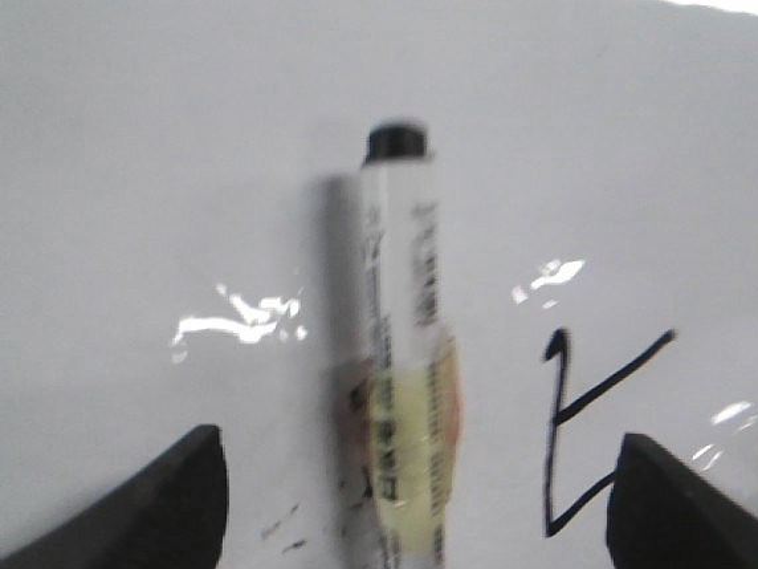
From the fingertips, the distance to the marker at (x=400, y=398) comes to 24 millimetres.
